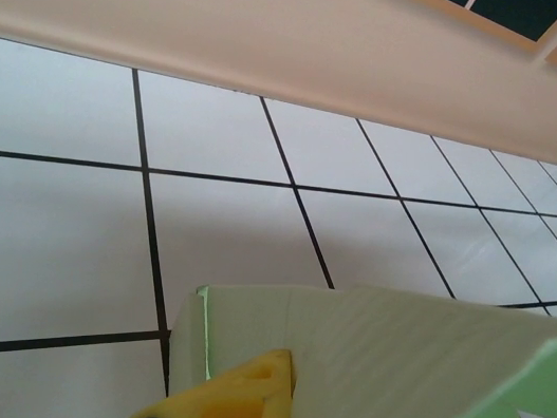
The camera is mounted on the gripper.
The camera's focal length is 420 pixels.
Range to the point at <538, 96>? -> about 48.3 centimeters
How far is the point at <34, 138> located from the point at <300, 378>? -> about 20.9 centimeters
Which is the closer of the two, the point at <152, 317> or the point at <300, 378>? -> the point at <300, 378>
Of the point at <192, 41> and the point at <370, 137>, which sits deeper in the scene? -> the point at <370, 137>
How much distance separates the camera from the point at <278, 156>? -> about 30.2 centimeters
